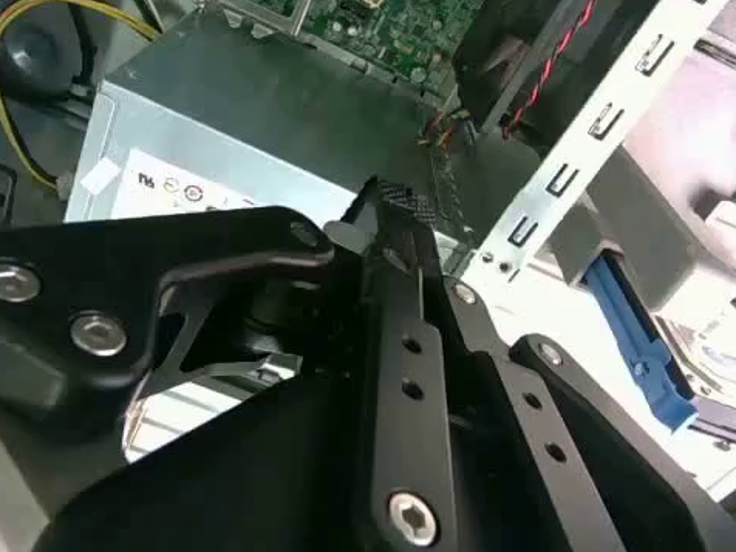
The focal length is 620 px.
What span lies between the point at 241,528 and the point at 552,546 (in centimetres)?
3.5

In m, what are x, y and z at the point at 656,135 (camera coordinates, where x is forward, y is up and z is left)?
(0.360, 0.083, -0.169)

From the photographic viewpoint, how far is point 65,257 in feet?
0.262

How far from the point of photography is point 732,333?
338 mm

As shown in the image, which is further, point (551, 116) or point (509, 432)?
point (551, 116)

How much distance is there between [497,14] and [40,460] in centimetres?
23.2

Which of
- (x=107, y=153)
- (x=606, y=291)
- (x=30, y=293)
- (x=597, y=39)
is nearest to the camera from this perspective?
(x=30, y=293)

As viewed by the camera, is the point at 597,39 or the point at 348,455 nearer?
the point at 348,455

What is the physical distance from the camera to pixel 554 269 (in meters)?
0.424

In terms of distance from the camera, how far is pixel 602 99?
0.592ft

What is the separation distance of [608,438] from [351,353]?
0.147 ft

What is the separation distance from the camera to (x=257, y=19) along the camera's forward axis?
293mm

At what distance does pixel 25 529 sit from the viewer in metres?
0.063

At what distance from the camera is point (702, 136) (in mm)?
360

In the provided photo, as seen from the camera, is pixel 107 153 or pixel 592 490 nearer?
pixel 592 490

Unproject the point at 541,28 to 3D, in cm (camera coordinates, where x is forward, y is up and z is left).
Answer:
(18.4, 7.5, -5.3)

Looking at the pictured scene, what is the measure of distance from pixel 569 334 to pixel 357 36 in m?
0.267

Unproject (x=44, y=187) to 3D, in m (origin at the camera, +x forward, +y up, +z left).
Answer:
(0.280, 0.041, 0.152)

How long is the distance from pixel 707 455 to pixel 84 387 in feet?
1.896

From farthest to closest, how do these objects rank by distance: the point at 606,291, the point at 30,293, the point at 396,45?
1. the point at 606,291
2. the point at 396,45
3. the point at 30,293

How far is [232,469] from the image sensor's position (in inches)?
2.72

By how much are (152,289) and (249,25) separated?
9.81 inches

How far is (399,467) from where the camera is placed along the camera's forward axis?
0.228 ft
